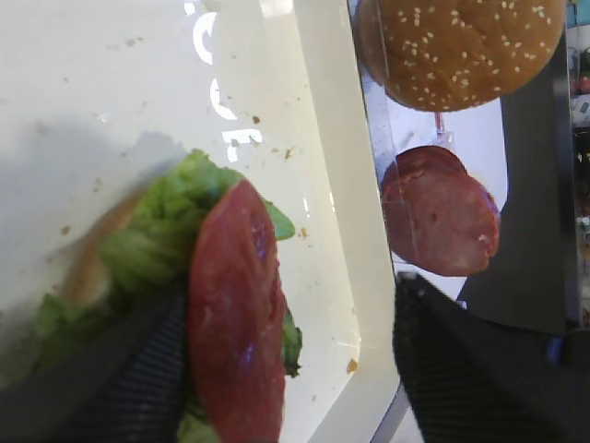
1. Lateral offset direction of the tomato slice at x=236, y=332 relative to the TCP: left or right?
Left.
